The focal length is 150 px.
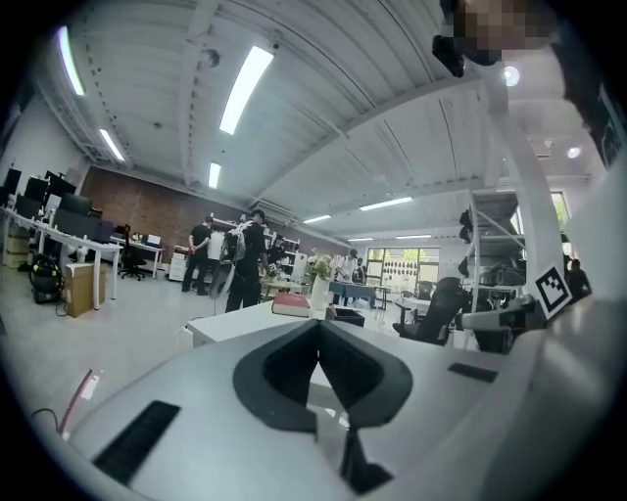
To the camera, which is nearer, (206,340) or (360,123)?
(206,340)

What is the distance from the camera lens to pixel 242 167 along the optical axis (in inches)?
113.00

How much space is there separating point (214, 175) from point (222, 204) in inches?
72.70

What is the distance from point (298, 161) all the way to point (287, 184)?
1.052m

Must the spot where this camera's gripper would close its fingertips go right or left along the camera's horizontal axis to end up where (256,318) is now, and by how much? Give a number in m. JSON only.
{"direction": "left", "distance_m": 0.245}

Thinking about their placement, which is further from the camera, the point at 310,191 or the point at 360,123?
the point at 310,191

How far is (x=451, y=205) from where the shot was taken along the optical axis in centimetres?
281.5

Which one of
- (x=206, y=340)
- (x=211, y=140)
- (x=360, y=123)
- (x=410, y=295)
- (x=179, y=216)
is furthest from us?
(x=410, y=295)

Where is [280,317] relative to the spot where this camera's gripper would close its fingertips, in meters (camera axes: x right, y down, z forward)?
(-0.160, 0.243, 0.491)

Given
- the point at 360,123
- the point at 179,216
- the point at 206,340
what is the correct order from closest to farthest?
the point at 206,340
the point at 360,123
the point at 179,216

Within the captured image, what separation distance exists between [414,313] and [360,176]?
278.0 cm

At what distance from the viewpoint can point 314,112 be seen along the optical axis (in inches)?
52.32

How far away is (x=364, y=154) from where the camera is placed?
6.846 ft

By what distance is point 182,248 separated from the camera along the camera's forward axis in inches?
126.54

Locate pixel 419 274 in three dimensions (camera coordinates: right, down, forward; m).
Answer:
(3.671, 0.880, 4.562)

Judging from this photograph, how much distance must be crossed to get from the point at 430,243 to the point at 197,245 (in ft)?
22.756

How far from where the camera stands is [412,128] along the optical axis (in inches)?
56.06

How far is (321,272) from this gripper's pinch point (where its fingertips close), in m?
0.722

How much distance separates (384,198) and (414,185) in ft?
2.566

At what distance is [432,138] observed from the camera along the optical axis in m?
1.447

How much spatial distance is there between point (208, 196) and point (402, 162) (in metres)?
5.038

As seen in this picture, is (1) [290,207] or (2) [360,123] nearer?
(2) [360,123]

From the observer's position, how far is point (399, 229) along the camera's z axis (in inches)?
179.96

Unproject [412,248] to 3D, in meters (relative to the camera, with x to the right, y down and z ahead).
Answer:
(3.344, -0.054, 4.561)

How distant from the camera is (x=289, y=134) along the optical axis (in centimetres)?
194.2

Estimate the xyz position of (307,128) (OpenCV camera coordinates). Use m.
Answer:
(-0.125, -1.776, 1.810)

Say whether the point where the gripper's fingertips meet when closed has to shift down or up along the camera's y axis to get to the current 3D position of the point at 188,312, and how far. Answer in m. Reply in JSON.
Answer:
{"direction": "down", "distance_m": 0.923}
